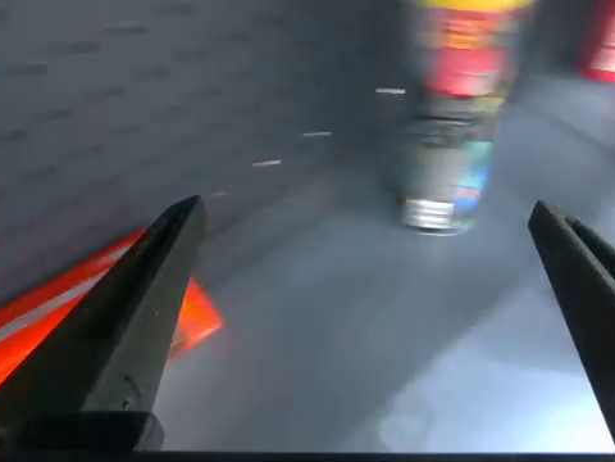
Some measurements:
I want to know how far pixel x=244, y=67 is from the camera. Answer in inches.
Pixel x=244, y=67 sits about 10.3 in away.
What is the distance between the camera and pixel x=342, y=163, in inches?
The camera is 14.7 in from pixel x=342, y=163.
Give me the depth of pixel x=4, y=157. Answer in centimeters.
It's roughly 21.6 cm from the lens.
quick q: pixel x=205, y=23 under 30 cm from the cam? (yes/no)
Yes.
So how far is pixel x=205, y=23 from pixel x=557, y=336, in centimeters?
Just about 31.6 cm.
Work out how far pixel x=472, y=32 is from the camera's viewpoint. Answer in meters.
About 0.226 m from the camera.
